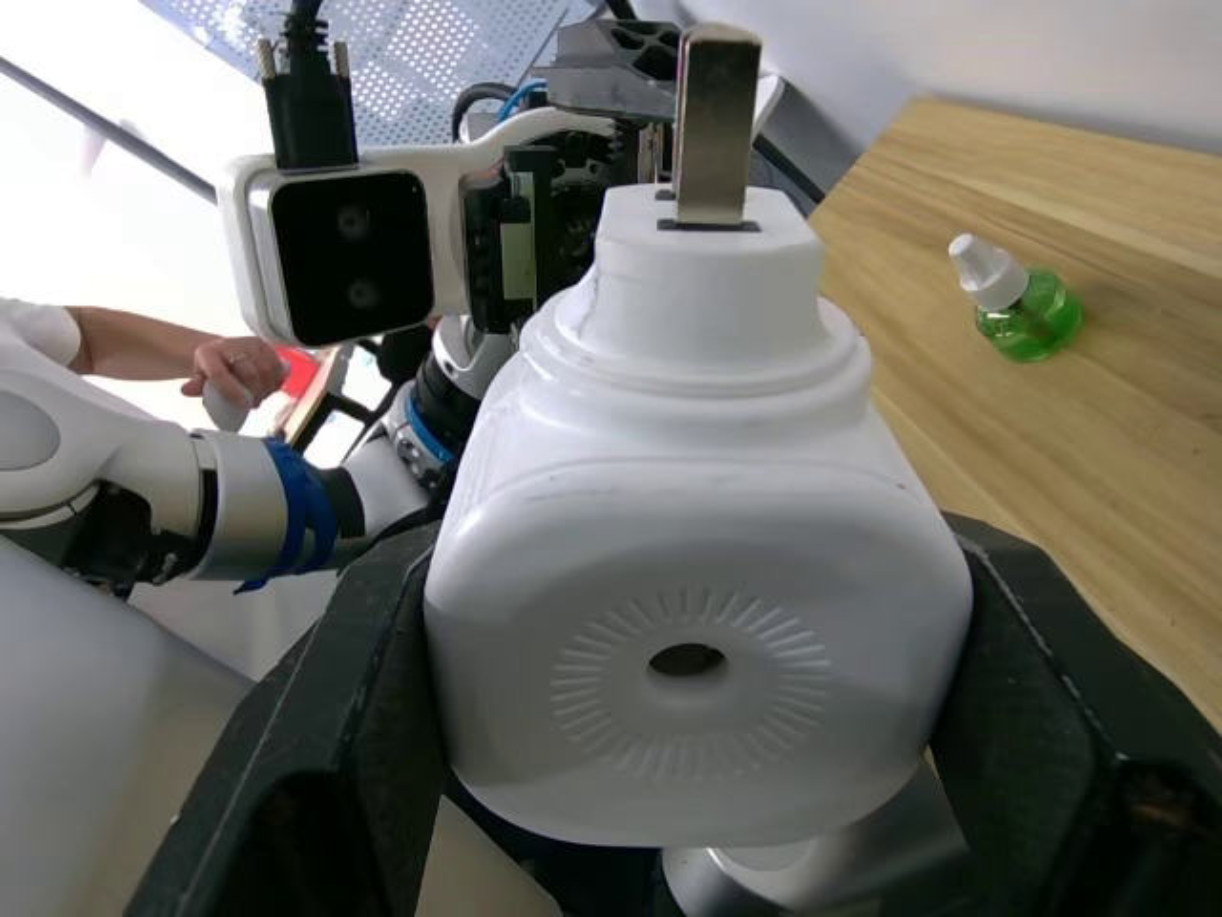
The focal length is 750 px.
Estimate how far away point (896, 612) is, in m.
0.073
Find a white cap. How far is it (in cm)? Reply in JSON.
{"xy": [995, 277], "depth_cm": 37.1}
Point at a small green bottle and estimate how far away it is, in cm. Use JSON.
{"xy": [1028, 314], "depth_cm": 37.9}
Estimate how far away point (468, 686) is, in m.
0.077
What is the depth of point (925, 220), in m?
0.525
